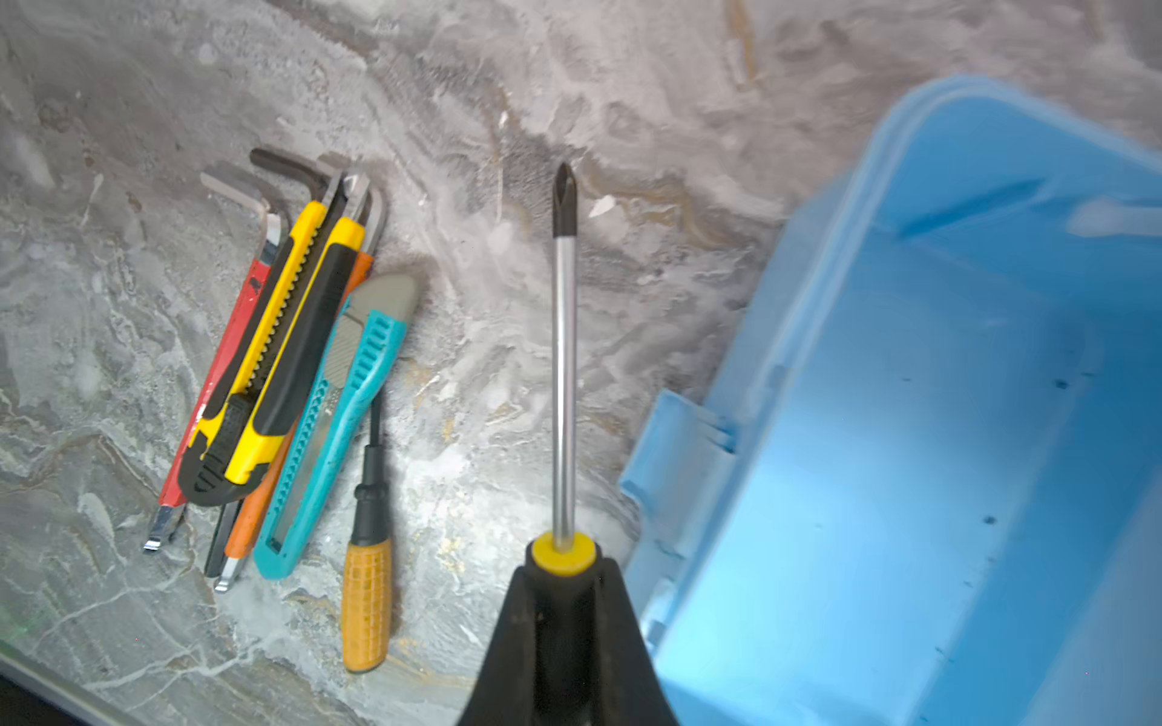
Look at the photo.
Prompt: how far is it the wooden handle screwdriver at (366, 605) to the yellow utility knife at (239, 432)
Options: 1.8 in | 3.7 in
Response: 3.7 in

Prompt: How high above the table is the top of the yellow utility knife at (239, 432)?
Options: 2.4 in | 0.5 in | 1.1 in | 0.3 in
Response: 1.1 in

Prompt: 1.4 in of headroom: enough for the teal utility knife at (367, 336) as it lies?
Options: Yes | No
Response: Yes

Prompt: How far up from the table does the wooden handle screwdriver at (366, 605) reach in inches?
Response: 0.9 in

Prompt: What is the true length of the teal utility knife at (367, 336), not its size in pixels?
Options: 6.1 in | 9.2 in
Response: 6.1 in

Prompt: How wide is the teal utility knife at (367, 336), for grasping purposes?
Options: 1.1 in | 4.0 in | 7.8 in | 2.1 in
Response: 1.1 in

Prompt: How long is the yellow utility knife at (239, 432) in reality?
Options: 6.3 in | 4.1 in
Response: 6.3 in

